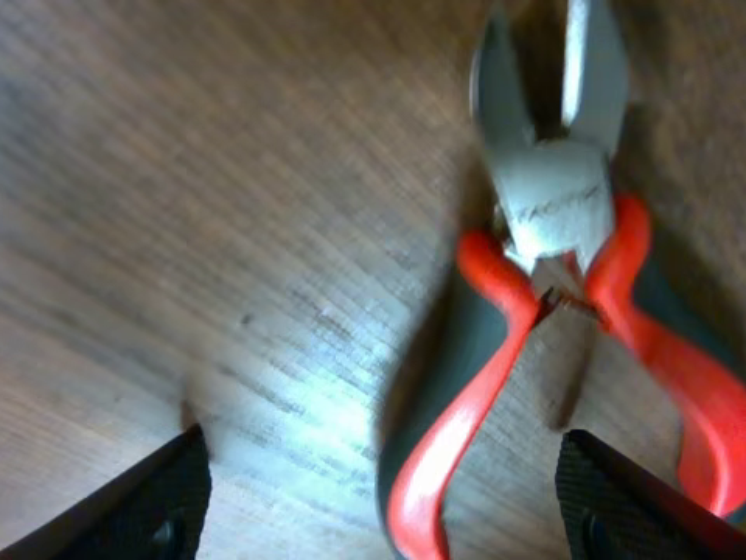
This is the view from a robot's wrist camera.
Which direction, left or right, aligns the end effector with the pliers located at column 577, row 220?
Right
